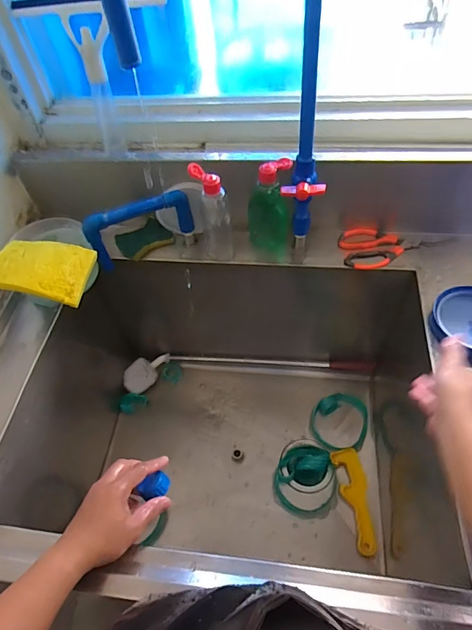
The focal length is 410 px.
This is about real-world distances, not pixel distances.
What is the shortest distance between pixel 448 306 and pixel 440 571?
1.457 feet

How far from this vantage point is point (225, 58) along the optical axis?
2.663 ft

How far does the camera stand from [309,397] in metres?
0.989

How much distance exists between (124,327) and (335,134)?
0.626 meters

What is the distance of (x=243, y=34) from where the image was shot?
80.8 cm

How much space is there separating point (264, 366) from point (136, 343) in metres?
0.328

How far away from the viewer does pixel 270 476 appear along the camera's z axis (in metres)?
0.887

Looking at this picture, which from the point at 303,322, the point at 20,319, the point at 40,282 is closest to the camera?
the point at 40,282

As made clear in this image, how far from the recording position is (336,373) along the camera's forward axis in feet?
3.353

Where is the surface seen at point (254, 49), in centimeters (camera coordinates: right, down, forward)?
(3.6, -52.6, 83.1)

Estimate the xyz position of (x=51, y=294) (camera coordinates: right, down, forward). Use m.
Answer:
(-0.278, -0.031, 0.624)

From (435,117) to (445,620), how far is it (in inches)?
28.29

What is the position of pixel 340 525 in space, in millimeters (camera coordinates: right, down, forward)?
(208, 420, 820)

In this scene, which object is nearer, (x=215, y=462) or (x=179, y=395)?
(x=215, y=462)

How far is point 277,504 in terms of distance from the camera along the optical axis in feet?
2.788

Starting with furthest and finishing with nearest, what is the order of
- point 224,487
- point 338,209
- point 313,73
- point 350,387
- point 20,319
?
point 350,387 > point 224,487 > point 338,209 > point 20,319 > point 313,73

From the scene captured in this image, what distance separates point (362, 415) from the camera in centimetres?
94.3

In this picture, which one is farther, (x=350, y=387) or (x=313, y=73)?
(x=350, y=387)

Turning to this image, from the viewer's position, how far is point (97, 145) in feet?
2.530

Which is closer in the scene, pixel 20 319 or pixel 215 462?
pixel 20 319

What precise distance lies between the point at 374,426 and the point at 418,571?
293mm

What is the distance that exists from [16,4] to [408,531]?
3.651 ft

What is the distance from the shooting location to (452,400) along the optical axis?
0.444 meters
